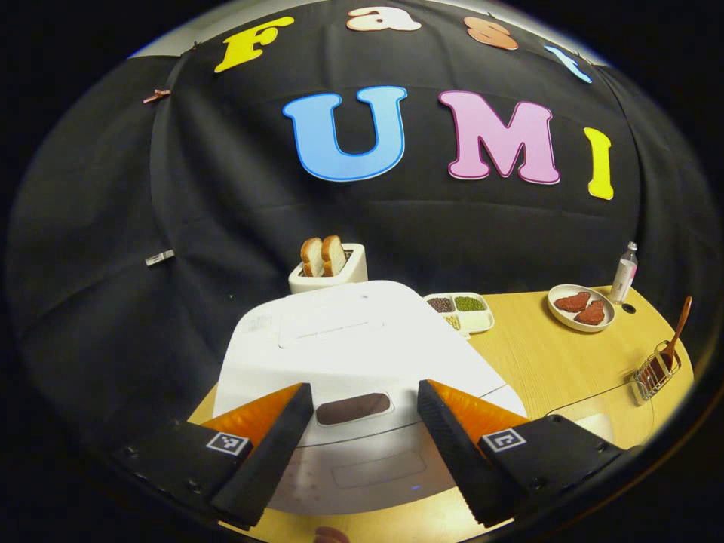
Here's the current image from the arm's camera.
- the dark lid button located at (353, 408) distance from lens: 15 centimeters
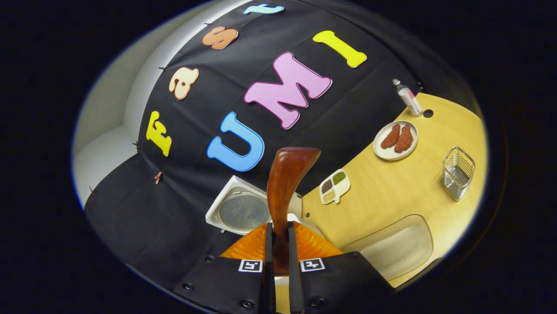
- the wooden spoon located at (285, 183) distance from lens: 10 centimeters
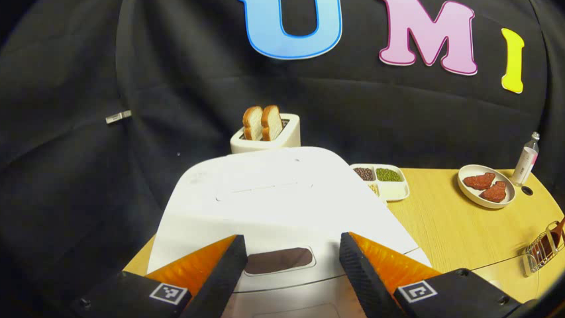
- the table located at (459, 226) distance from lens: 32 centimeters
